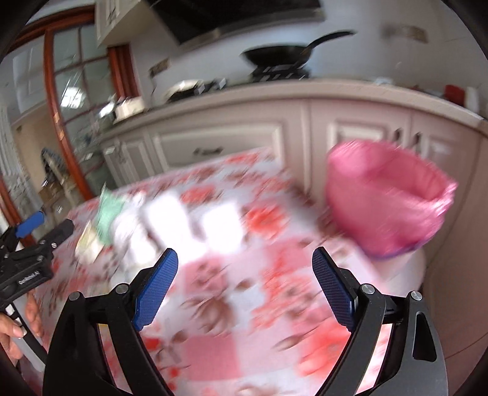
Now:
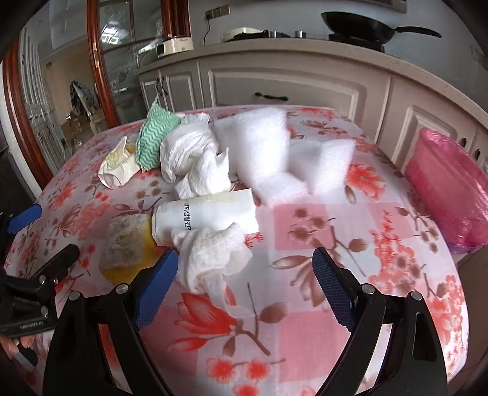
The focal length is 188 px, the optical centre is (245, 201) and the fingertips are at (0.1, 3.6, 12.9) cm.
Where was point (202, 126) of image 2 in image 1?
[133, 210]
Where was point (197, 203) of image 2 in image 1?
[131, 272]
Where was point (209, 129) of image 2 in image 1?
[139, 211]
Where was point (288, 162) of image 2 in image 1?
[192, 229]
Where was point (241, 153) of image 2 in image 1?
[158, 229]
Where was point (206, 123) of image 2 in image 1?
[136, 207]
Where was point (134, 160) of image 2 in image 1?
[97, 240]
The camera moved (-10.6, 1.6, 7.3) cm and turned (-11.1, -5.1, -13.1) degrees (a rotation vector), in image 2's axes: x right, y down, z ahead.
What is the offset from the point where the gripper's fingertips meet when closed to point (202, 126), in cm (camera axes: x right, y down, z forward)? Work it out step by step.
In image 1: (133, 210)
Lens distortion: too large to triangulate
Estimated depth ~ 22.1 cm
Right of the camera ~ -5.5 cm
Down from the camera ~ -9.5 cm
Offset = (right, down, depth) - fingertips = (-5.5, -9.5, 22.1) - (0.1, 3.6, 12.9) = (-5.6, -13.1, 9.2) cm
Is that point where the fingertips would close? no
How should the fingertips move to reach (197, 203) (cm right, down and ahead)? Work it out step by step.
In image 1: (131, 272)
Lens distortion: too large to triangulate
Estimated depth ~ 16.4 cm
Right of the camera = (x - centre x) * depth / focal length = (197 - 245) * 16.4 / 188 = -4.2 cm
Down from the camera = (y - centre y) * depth / focal length = (203 - 201) * 16.4 / 188 = 0.2 cm
Offset = (right, down, depth) - fingertips = (-4.2, 0.2, 16.4) - (0.1, 3.6, 12.9) = (-4.3, -3.4, 3.5) cm
Is that point where the fingertips would close? no
